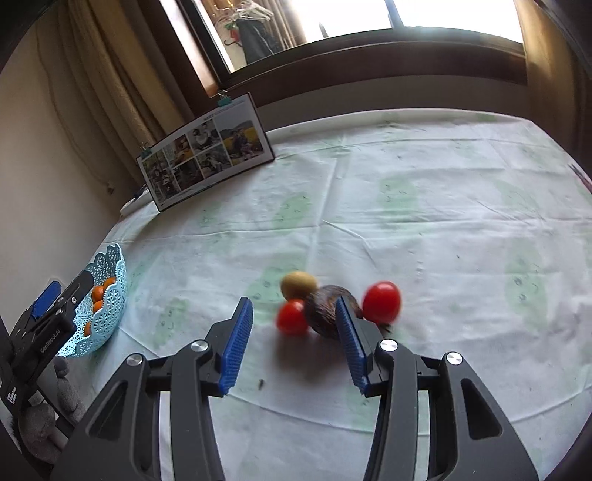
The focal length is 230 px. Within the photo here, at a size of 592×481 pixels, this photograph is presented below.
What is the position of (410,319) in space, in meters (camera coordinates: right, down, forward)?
(0.081, 0.052, 0.137)

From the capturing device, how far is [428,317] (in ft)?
0.433

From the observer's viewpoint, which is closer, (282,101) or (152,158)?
(152,158)

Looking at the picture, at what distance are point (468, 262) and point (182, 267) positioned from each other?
31.9 cm

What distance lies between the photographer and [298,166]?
35.2 centimetres

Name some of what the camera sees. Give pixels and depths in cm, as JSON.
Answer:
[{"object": "dark fruit", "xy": [325, 311], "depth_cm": 13.5}, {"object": "small tomato", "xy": [292, 317], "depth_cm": 15.1}]

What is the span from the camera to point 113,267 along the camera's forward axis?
12.37 inches

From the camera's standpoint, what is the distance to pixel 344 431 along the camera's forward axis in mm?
101

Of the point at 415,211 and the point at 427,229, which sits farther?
the point at 415,211

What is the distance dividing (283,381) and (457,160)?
1.050 feet

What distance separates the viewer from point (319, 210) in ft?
0.839

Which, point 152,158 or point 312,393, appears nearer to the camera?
point 312,393

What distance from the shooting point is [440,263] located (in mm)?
155

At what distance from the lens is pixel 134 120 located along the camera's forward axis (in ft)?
2.081

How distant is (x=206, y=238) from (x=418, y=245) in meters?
0.263

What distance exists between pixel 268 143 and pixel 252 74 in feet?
1.907

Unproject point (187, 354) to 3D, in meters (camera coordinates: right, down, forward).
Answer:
(-0.038, 0.040, 0.068)

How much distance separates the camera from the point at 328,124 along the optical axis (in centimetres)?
41.1
